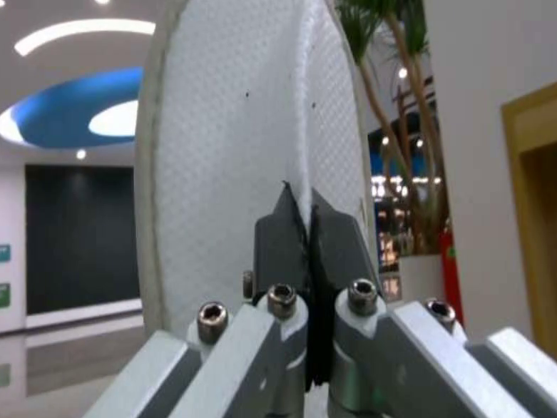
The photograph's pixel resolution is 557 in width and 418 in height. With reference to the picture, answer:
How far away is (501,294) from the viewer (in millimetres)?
1429

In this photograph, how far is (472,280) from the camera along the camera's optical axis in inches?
59.98

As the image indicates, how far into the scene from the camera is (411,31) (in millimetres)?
2194

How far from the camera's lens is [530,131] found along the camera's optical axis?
0.795 m

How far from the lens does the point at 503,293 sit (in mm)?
1421

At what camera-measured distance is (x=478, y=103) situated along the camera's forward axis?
58.07 inches

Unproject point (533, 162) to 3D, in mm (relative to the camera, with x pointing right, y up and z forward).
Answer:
(611, 83, 836)

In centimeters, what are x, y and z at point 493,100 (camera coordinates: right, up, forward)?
(87.5, 33.2, 141.2)

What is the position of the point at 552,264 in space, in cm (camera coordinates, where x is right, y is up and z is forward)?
(64.9, -10.0, 82.6)

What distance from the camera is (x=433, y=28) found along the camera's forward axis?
5.252ft

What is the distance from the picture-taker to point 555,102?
75.7 cm

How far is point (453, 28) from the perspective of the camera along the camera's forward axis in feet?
5.091
